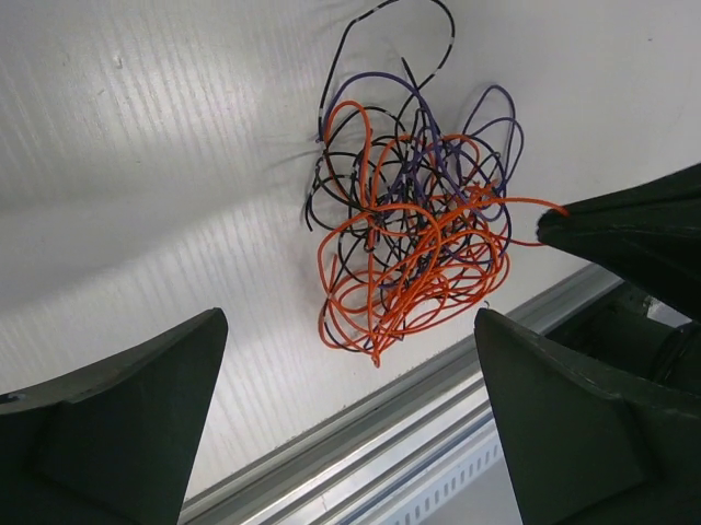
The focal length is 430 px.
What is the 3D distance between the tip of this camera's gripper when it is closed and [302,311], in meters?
0.085

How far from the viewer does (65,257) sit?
16.1 cm

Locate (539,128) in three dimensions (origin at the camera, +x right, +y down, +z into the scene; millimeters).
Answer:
(127, -96, 290)

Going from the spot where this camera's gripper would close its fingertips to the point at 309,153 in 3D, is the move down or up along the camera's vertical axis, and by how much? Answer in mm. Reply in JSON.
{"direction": "up", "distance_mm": 72}

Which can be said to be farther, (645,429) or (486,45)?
(486,45)

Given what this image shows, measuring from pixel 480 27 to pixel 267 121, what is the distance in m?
0.136

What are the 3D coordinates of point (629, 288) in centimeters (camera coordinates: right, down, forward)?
(28.7, 2.0, 44.2)

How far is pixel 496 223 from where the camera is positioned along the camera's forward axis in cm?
29.8

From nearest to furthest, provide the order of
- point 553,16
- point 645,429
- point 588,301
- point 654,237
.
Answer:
point 645,429 → point 654,237 → point 553,16 → point 588,301

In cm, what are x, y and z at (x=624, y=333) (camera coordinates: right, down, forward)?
(25.5, 6.0, 39.9)

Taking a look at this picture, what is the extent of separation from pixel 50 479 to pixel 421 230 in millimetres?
205

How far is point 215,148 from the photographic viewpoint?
17.9 centimetres

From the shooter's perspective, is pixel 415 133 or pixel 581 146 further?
pixel 581 146

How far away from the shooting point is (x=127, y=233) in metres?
0.170

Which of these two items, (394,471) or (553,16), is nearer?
(553,16)

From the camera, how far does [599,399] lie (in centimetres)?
7.5

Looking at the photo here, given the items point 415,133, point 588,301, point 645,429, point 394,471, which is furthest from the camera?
point 588,301

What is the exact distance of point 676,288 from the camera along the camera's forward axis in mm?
179

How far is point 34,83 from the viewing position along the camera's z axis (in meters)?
0.140

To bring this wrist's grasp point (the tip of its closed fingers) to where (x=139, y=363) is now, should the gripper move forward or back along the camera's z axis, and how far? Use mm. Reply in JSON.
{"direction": "back", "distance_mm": 55}

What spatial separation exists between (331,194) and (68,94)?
0.368 feet

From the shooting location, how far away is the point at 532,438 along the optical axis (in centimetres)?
10.3

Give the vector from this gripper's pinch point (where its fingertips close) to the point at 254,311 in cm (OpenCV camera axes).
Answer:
(-4.7, 0.4, 6.5)

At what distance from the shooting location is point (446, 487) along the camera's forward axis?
37.4cm

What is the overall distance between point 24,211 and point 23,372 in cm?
6.4

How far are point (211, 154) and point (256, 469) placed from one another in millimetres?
180
